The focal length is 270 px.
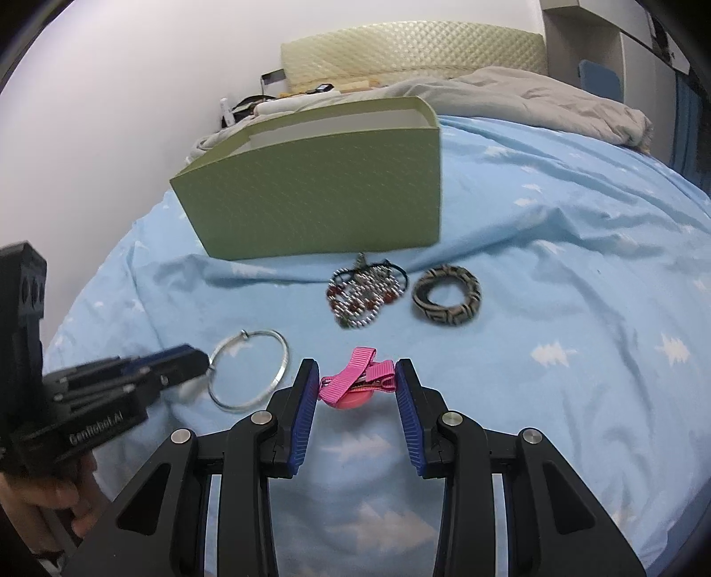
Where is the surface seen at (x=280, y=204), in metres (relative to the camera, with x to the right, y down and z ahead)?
(-0.061, -0.078, 0.216)

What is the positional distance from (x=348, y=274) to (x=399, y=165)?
9.2 cm

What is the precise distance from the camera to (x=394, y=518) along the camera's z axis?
94mm

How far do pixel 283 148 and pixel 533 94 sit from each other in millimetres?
1049

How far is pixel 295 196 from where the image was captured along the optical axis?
0.209 m

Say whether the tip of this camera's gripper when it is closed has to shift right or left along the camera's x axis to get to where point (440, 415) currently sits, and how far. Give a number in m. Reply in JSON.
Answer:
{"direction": "right", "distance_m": 0.027}

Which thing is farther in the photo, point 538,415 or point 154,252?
point 154,252

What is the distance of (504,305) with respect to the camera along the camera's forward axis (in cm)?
17.1

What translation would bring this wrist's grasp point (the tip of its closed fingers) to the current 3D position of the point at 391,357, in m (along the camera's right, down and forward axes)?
(0.022, 0.000, 0.032)

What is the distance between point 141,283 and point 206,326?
150 mm

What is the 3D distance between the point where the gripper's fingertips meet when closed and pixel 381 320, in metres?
0.060

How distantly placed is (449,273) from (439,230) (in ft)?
0.148

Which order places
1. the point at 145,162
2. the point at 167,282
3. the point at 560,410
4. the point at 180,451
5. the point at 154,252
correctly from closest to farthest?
the point at 180,451
the point at 560,410
the point at 167,282
the point at 154,252
the point at 145,162

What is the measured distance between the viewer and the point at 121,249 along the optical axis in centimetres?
41.4

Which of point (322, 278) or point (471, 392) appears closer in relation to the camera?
point (471, 392)

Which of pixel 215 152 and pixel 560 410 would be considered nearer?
pixel 560 410

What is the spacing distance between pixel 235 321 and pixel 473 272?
19.4cm

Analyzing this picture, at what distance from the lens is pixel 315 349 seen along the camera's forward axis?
17.5 centimetres

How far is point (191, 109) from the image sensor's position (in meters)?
1.110

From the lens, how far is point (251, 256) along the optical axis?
0.866ft

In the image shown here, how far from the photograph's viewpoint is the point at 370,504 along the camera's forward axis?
100 mm

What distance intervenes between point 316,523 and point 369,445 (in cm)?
5.0

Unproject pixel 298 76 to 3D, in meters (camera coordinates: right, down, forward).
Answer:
(-0.362, -1.455, 1.344)

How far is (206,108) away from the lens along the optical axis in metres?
1.234

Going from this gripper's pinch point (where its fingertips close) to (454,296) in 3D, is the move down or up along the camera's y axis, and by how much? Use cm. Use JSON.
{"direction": "up", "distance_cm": 3.7}

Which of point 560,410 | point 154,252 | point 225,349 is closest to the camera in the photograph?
point 560,410

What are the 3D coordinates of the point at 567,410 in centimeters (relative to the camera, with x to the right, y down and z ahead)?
(12.0, 6.4, 10.9)
